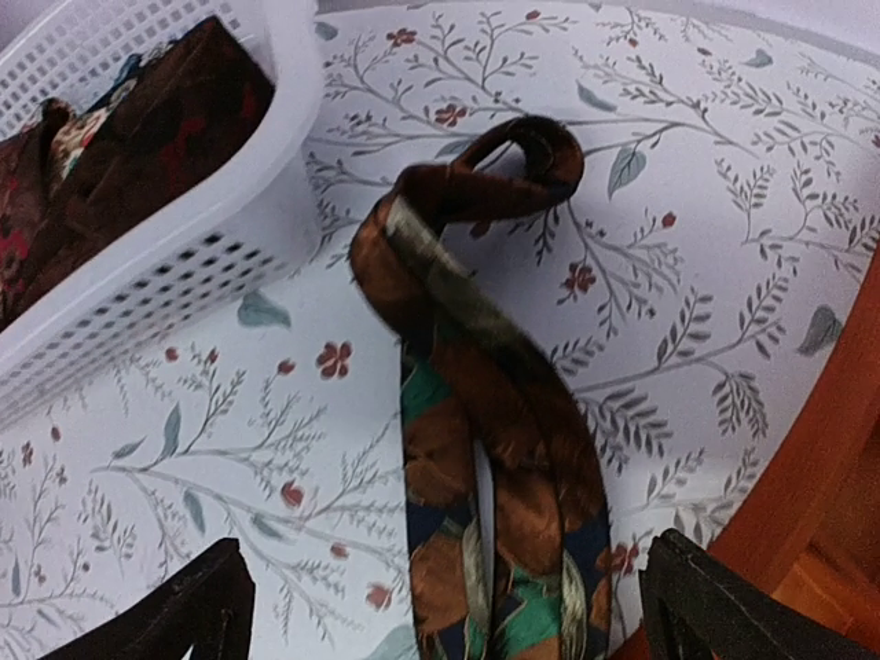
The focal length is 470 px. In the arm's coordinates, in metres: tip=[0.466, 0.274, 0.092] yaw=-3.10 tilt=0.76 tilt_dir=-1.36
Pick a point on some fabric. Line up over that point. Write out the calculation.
Fabric: at (477, 381)
Spot straight below the gripper: (477, 528)
Offset right in the image ≈ 0.004 m
Offset up in the image ≈ 0.050 m
Image right, in the arm's axes = (cos(yaw), sin(yaw)) = (cos(-3.10), sin(-3.10)) = (-0.999, -0.042)
Image up, in the arm's axes = (-sin(yaw), cos(yaw)) = (0.042, -0.999)
Move = offset right × image right + offset up × image up = 0.004 × (-0.999, -0.042) + 0.050 × (0.042, -0.999) = (-0.002, -0.050) m
New position = tip + move = (0.466, 0.274) + (-0.002, -0.050) = (0.464, 0.224) m
Distance to move = √((-0.002)² + (-0.050)²) = 0.050 m
Lined up before moving (within 0.02 m)? 0.050 ≥ 0.02, so no
